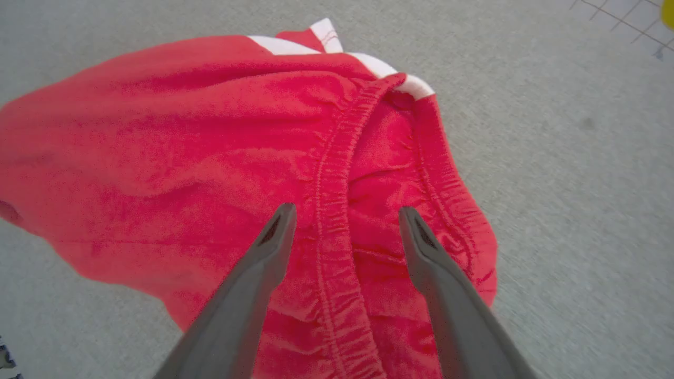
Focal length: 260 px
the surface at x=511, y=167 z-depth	6.0 in.
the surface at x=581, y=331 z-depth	4.8 in.
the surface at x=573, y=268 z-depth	5.1 in.
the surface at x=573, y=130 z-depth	6.3 in.
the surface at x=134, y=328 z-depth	5.5 in.
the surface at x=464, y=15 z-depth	7.9 in.
